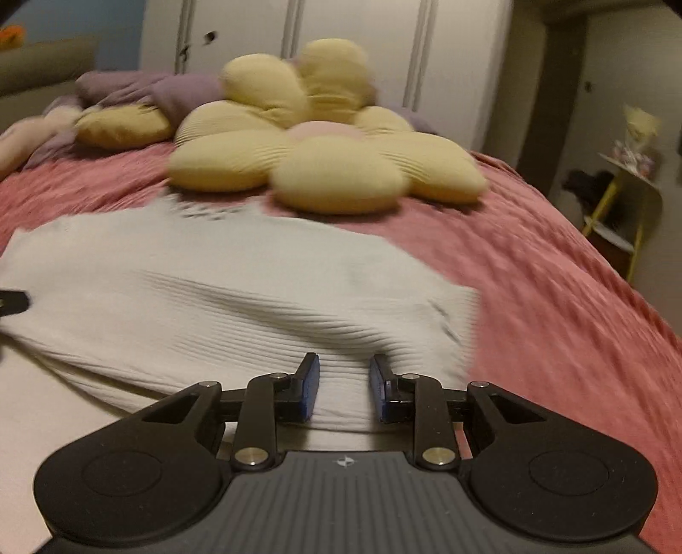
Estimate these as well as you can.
Pixel 551,194 and pixel 527,176: which is further from the camera?

pixel 527,176

Pixel 548,517 and pixel 510,337: which is further from the camera?

pixel 510,337

How far does pixel 408,105 lie from the point of view of this shot? Round it. Don't use digits.

one hundred sixty-nine centimetres

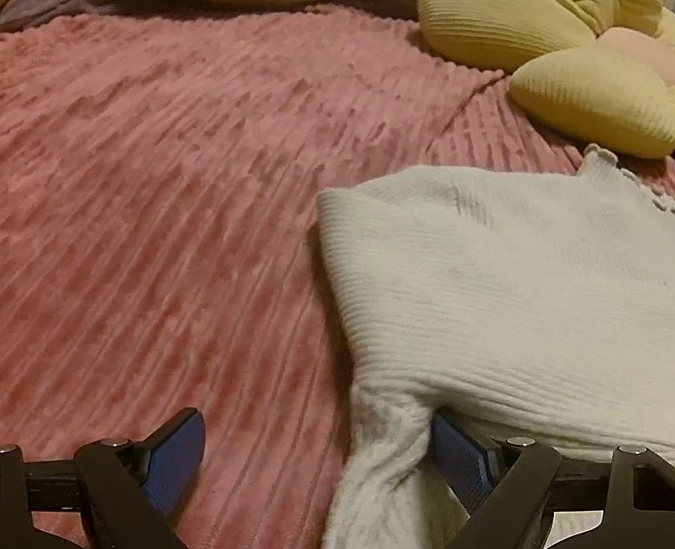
Pixel 669,146 and pixel 213,329: which is further from the camera?

pixel 669,146

Pixel 539,153 and pixel 79,322: which is further from the camera?

pixel 539,153

How far does pixel 584,60 lie from the point of view of this shot? Round it. Don't use digits.

thirty-five centimetres

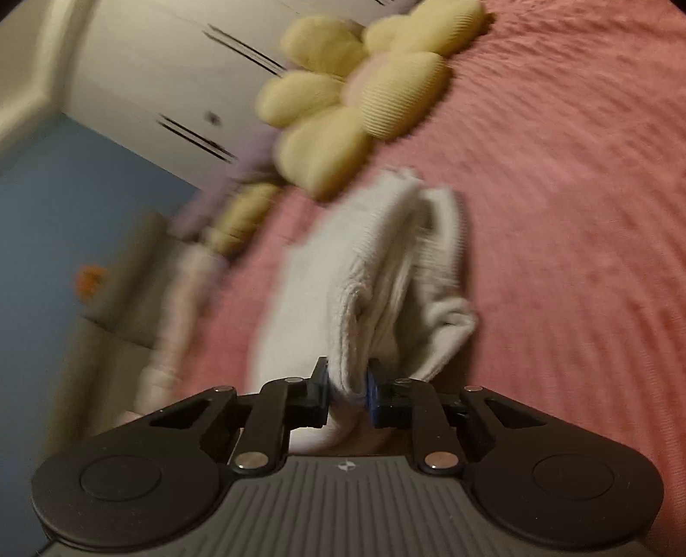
Pixel 109,205 and pixel 180,55: which is further from the camera?

pixel 109,205

Pixel 559,254 and pixel 133,314: which is further from the camera?

pixel 133,314

How far does pixel 144,246 lie from the point of view of this shot? Round it. Don't use digits.

one hundred sixty-four centimetres

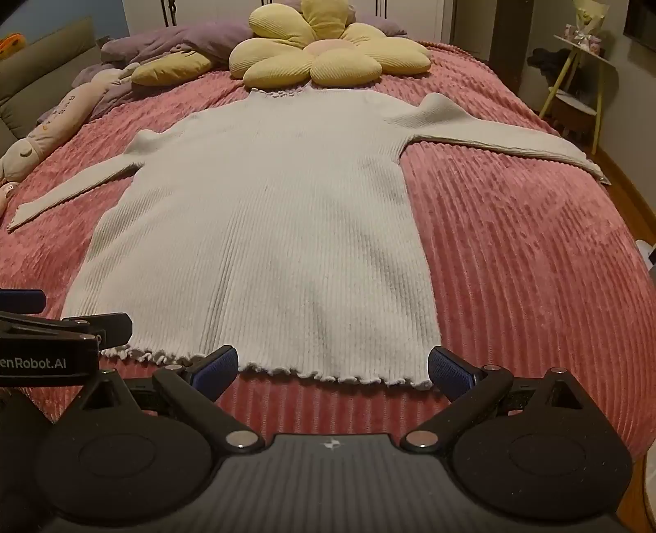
Pixel 476,143 and pixel 405,274: which is further from the camera?

pixel 476,143

Pixel 576,366 and pixel 263,142: which is further from the camera?

pixel 263,142

How far does pixel 447,338 lie from the point of view of this shot? Round it. Don't use digits.

twenty-two centimetres

